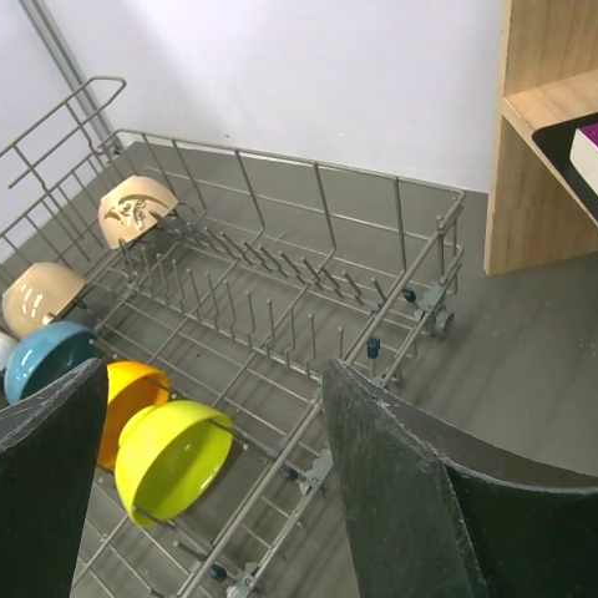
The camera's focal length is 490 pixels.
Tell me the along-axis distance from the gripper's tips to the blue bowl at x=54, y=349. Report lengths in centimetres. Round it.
20cm or so.
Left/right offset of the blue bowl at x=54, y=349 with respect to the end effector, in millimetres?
172mm left, more or less.
